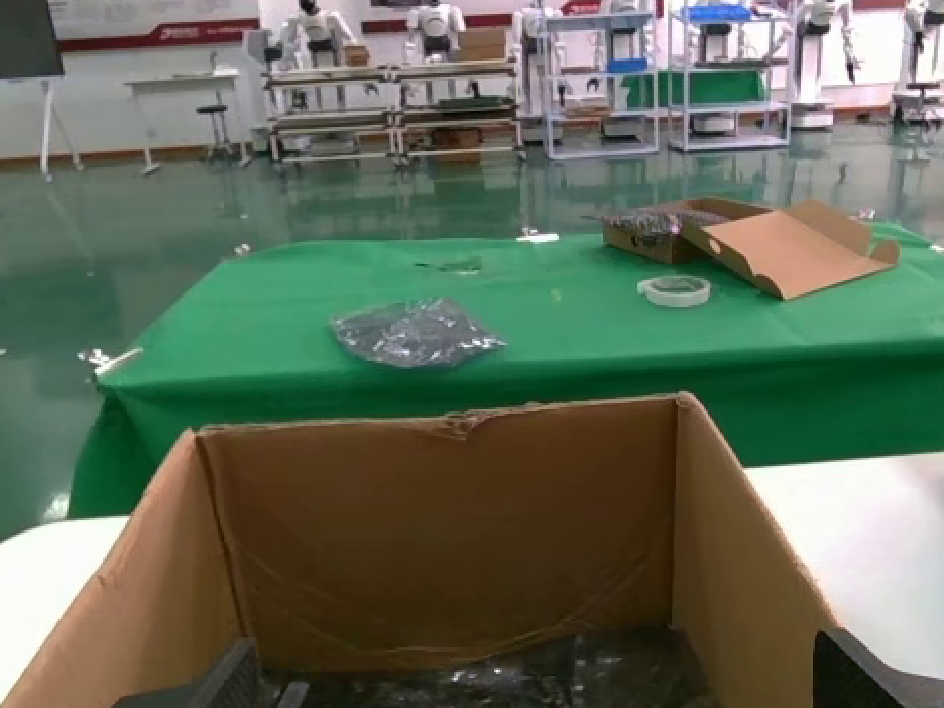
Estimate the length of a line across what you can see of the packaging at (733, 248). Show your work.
True size ≈ 41.8 cm
Endpoints: (617, 246), (898, 252)
Apparent size = sqrt((898 - 617)^2 + (252 - 246)^2) = 281 px
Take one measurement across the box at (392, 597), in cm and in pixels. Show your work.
True size ≈ 24.5 cm
Endpoints: (80, 594), (824, 603)
Apparent size = sqrt((824 - 80)^2 + (603 - 594)^2) = 744 px
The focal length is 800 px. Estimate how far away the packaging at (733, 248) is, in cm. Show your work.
Distance = focal length * true size / apparent size = 800 * 41.8 / 281 = 119.0 cm
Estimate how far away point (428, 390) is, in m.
0.859
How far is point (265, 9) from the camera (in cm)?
662.0
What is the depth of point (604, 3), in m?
6.891
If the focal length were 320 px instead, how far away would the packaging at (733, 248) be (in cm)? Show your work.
Distance = focal length * true size / apparent size = 320 * 41.8 / 281 = 47.6 cm
